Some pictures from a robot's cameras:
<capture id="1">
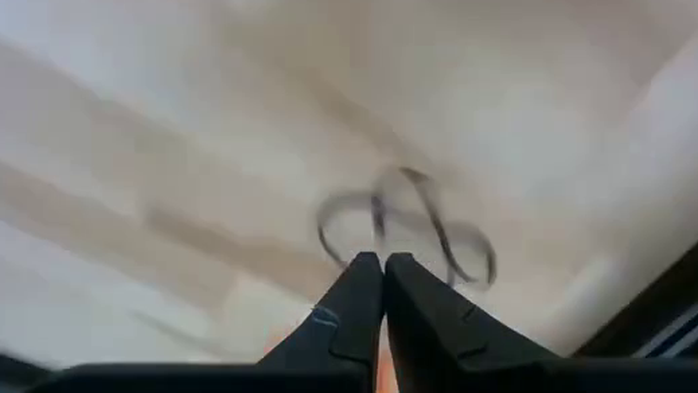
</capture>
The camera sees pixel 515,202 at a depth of 0.190 meters.
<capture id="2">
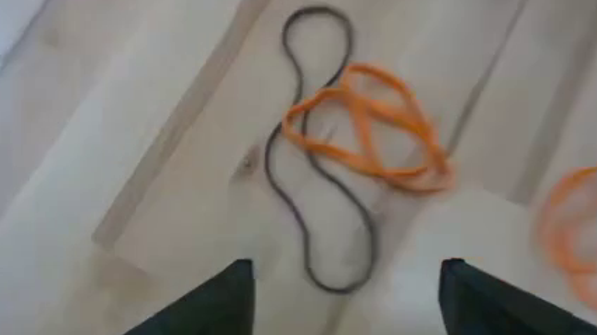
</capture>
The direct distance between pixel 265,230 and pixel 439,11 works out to 0.147 meters.
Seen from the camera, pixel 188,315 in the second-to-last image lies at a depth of 0.208 meters.
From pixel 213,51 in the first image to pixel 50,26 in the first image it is 0.054 meters.
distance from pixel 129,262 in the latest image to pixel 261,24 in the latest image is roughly 0.138 meters
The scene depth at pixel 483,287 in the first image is 0.212 meters.
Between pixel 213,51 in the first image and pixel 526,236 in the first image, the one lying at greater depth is pixel 526,236 in the first image.
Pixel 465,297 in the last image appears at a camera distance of 0.089 meters.
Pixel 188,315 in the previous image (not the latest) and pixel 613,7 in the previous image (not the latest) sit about 0.218 meters from each other.
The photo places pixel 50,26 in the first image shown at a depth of 0.146 meters.
